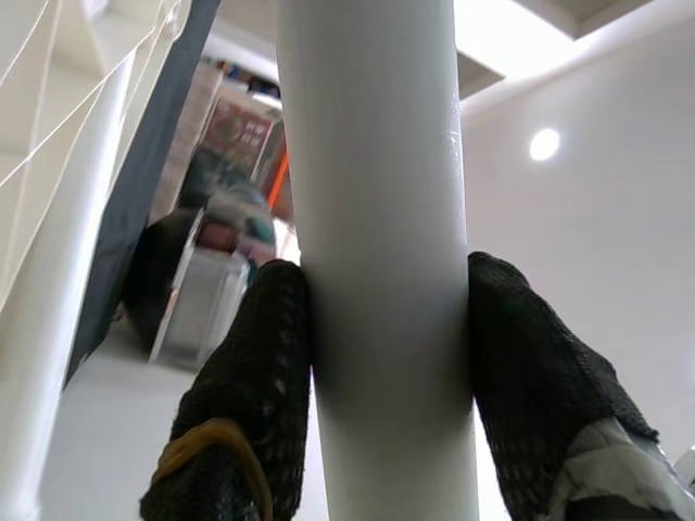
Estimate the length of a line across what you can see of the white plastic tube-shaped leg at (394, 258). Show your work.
True span ≈ 3.1 cm
Opposite edges: (302, 264), (465, 254)
Span in the image = √((465 - 302)² + (264 - 254)²) = 163 px
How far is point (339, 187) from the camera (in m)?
0.077
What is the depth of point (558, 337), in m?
0.066
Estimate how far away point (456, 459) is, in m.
0.086
